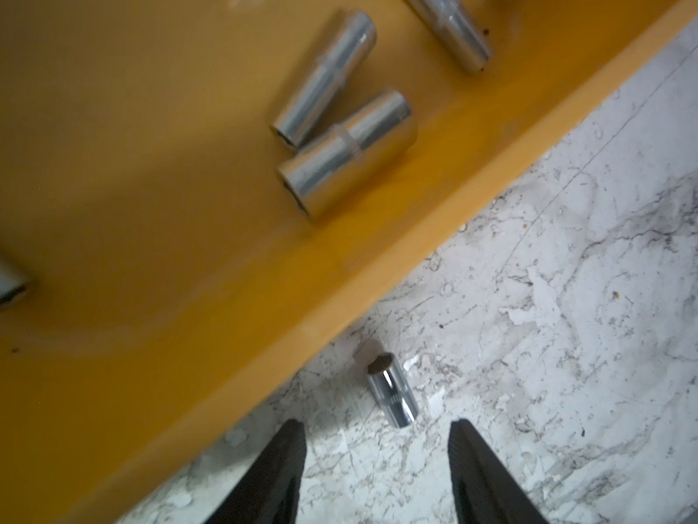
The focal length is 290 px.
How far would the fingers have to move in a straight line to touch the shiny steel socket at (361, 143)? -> approximately 0.085 m
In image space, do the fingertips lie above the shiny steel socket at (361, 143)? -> no
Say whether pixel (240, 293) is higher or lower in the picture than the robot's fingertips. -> higher
